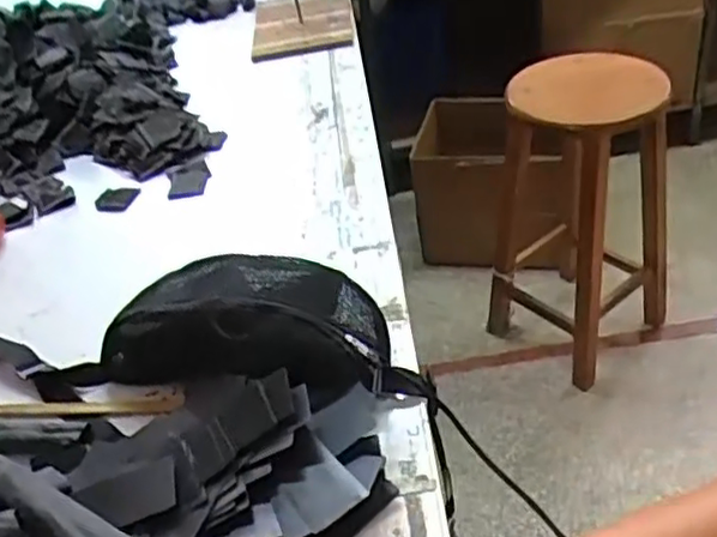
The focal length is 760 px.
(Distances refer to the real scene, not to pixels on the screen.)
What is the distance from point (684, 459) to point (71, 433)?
4.083ft

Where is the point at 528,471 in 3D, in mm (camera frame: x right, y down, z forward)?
(341, 409, 1525)

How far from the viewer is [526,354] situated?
5.787 feet

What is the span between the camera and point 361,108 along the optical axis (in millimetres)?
1112

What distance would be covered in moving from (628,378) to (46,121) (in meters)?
1.248

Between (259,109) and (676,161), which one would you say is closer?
(259,109)

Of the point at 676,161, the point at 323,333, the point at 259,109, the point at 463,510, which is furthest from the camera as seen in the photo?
the point at 676,161

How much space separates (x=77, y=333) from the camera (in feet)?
2.619

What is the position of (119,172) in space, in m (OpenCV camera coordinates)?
(-0.330, -0.133, 1.046)

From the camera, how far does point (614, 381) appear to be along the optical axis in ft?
5.311

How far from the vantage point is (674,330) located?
177.1 cm

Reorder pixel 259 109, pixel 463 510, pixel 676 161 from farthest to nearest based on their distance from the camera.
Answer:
pixel 676 161 > pixel 463 510 > pixel 259 109

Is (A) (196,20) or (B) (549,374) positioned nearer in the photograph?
(A) (196,20)

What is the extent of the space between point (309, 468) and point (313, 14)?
3.149 feet

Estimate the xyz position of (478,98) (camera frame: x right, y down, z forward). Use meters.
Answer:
(0.316, -0.445, 1.989)

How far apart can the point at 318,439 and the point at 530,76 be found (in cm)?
107.3

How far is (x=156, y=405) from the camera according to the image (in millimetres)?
709

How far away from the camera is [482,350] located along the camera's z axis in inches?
72.67

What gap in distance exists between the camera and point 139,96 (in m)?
1.098

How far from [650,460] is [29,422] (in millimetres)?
1213

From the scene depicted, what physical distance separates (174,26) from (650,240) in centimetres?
104.8

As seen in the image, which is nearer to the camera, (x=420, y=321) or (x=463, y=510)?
(x=463, y=510)

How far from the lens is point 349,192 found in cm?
95.1
